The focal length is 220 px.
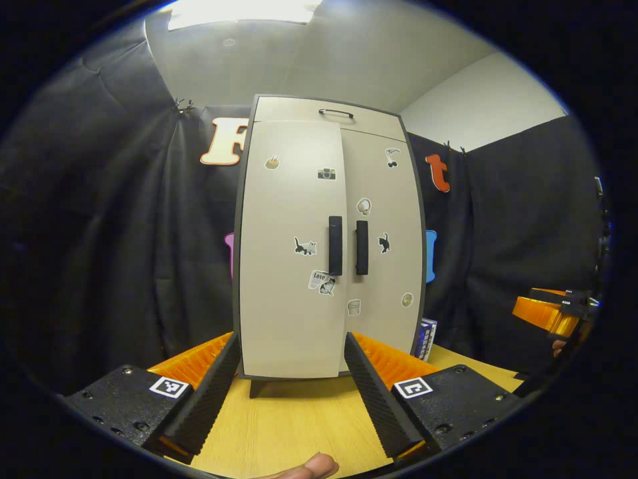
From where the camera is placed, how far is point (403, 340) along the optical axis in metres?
0.52

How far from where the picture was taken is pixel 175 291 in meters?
0.68

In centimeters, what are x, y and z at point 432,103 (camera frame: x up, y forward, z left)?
(165.7, 159.2, -130.7)

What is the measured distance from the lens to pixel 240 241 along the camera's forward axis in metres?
0.45

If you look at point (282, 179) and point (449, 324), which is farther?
point (449, 324)

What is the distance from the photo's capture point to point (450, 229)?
96.7cm

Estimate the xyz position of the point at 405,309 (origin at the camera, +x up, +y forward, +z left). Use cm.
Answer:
(-21.7, 53.3, -24.6)

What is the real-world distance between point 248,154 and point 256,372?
0.61 metres

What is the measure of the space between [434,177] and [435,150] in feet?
0.73

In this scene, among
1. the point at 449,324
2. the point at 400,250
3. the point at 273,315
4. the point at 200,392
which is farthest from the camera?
the point at 449,324

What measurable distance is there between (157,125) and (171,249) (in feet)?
2.07

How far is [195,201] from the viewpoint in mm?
765

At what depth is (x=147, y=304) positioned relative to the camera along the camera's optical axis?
1.838 feet

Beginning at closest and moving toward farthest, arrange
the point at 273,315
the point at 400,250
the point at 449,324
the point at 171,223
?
1. the point at 273,315
2. the point at 400,250
3. the point at 171,223
4. the point at 449,324

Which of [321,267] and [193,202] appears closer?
[321,267]

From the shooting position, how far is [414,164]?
0.59m

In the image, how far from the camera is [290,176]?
45.5 cm

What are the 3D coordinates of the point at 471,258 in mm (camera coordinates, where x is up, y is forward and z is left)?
(-109, 921, -825)

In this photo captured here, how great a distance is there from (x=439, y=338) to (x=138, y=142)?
1748 millimetres

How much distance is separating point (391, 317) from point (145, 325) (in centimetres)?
83.3

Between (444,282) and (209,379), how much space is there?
44.15 inches

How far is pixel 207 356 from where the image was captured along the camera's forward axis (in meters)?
0.10

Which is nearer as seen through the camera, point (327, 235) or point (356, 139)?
point (327, 235)
